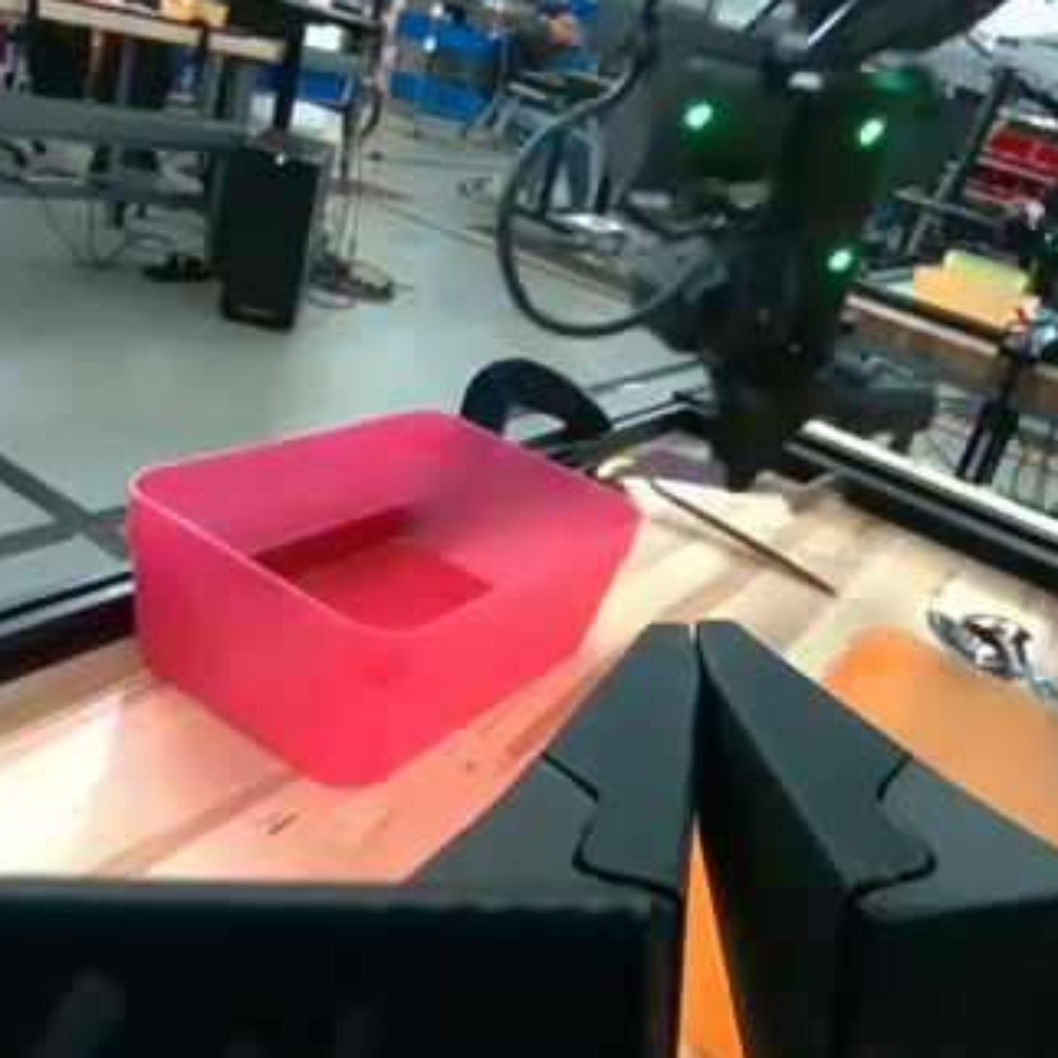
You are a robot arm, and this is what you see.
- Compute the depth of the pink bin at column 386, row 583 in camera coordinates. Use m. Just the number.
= 0.475
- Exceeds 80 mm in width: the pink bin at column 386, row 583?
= yep
